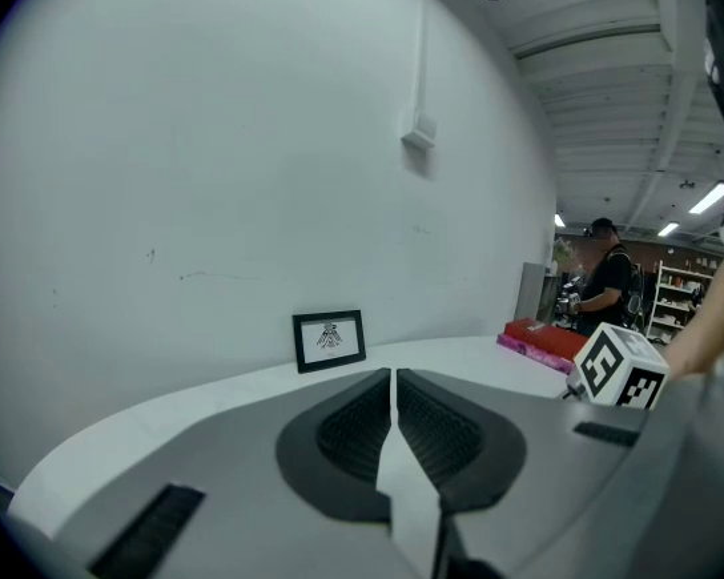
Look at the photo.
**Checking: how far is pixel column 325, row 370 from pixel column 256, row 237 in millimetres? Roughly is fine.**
288 millimetres

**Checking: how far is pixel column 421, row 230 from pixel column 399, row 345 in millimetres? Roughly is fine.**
323 millimetres

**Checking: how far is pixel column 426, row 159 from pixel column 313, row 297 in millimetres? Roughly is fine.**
474 millimetres

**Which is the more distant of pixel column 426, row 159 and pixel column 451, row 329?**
pixel column 451, row 329

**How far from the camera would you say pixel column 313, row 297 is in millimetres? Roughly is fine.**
415 millimetres

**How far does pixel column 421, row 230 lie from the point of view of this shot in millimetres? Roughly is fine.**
520 millimetres

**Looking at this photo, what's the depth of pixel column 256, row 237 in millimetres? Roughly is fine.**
337 millimetres

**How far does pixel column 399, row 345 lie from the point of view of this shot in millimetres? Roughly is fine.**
537 millimetres

